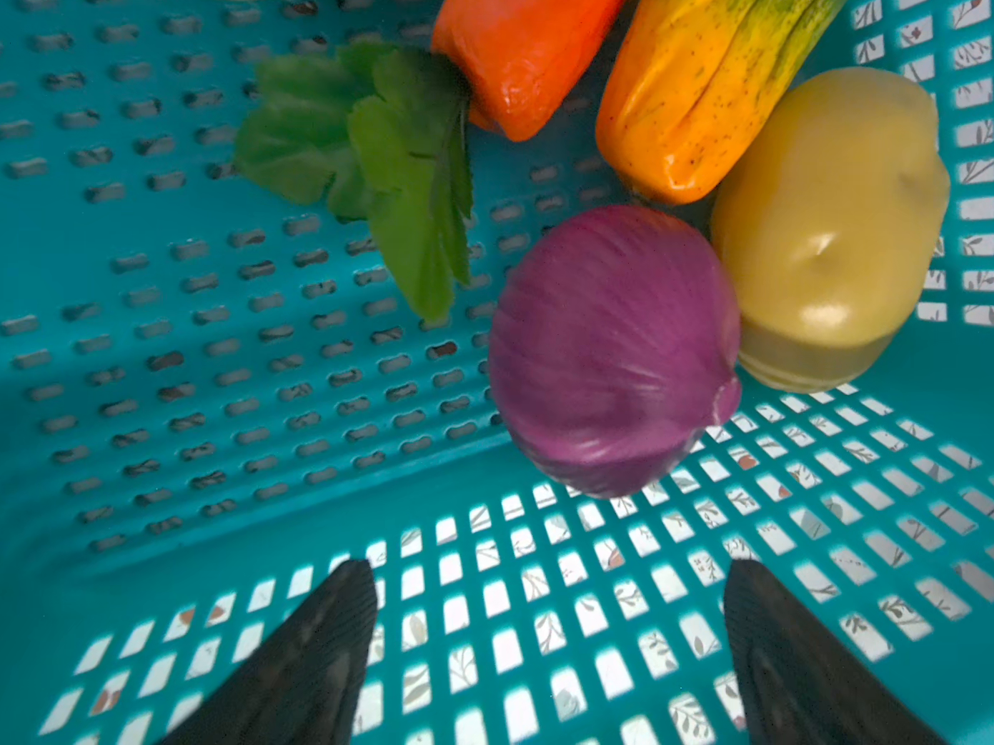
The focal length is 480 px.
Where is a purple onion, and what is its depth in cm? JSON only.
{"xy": [609, 347], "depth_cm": 10.7}
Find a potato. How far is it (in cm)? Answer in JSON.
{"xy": [824, 228], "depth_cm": 12.7}
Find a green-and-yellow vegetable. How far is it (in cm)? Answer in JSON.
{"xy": [727, 36], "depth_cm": 11.9}
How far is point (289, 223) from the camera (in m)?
0.142
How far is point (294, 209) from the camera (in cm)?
14.0
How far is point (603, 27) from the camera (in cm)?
12.7
